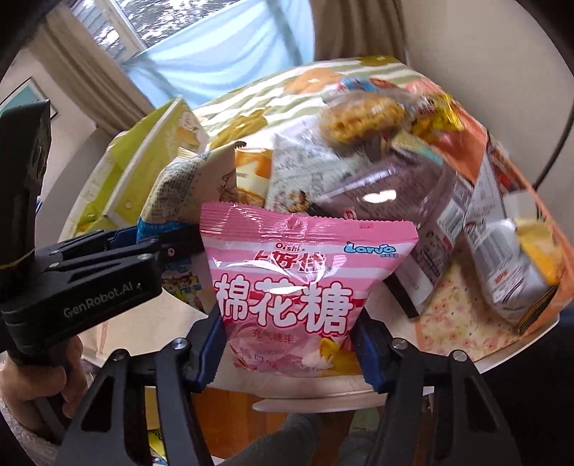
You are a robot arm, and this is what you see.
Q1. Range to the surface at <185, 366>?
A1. Roughly 66mm

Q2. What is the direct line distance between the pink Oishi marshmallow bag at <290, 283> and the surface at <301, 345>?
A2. Roughly 31mm

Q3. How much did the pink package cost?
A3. The photo can't tell.

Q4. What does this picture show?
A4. A black gripper holds a pink snack bag with white lettering in front of a table covered with other snack packages.

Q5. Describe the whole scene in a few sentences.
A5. A black gripper is holding up a shiny pink package over the near edge of a table. Many other crinkly snack packages are spread across the tabletop, which has a patterned covering toward the far end. Behind the table are curtains and a window, and a person's hand is visible at the left edge.

